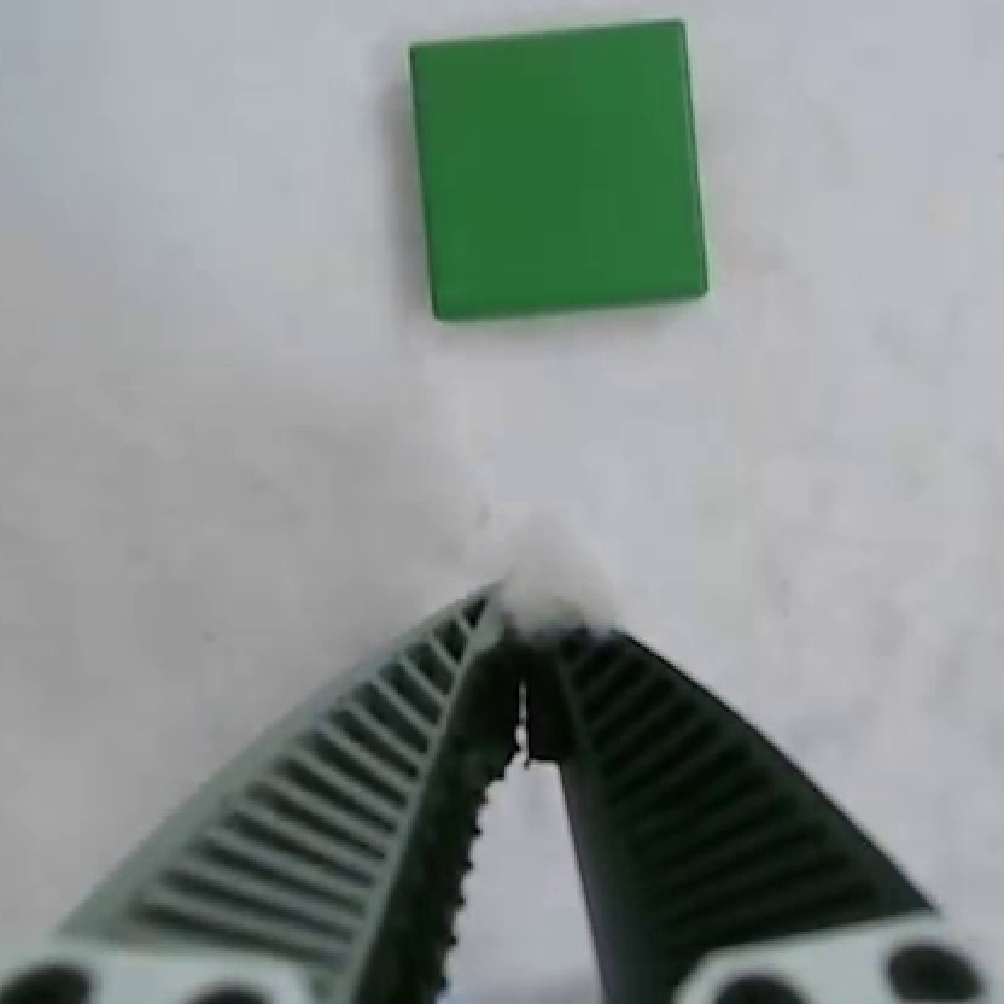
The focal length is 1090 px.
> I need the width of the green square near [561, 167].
3.4 cm
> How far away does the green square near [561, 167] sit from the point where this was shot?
13.6 cm
